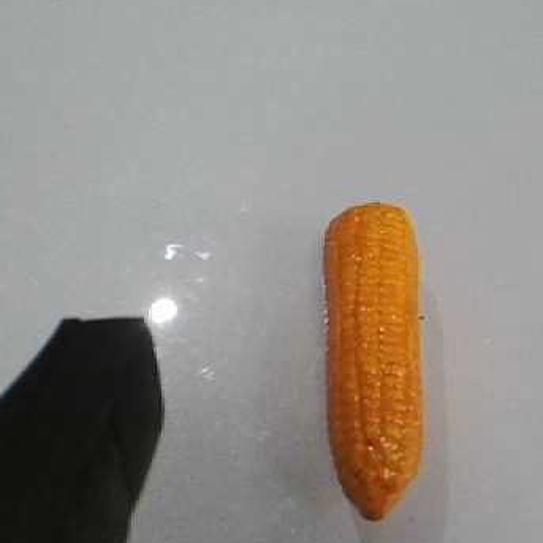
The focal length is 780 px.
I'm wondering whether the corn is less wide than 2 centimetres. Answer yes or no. No
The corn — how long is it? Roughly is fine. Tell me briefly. About 13 centimetres.
